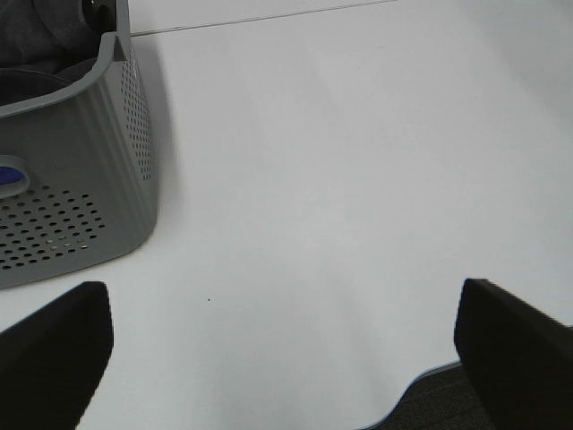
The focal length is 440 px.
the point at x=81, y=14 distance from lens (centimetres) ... 48
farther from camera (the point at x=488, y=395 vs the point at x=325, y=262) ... point at x=325, y=262
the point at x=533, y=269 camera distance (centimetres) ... 42
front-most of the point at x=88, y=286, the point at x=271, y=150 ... point at x=88, y=286
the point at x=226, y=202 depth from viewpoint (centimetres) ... 46
